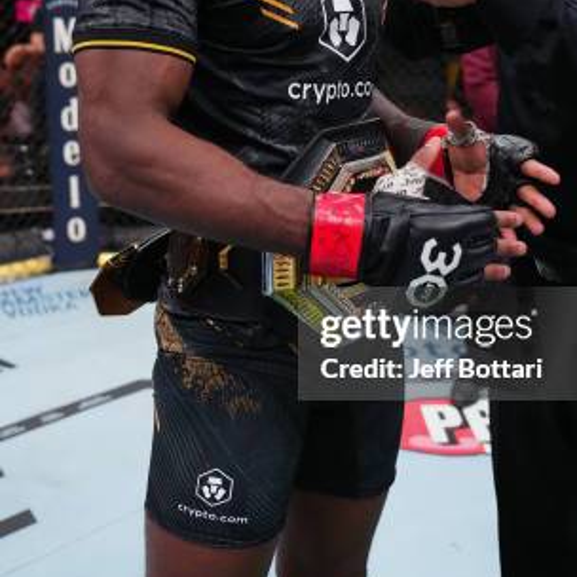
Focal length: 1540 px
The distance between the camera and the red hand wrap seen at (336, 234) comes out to 2.20 m.
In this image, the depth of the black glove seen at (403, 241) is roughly 2.20 m.
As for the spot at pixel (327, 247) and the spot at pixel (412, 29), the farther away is the spot at pixel (412, 29).
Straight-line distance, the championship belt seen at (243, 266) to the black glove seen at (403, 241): 0.29 m.
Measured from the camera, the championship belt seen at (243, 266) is 2.36 m away.
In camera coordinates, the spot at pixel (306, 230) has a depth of 2.21 m.
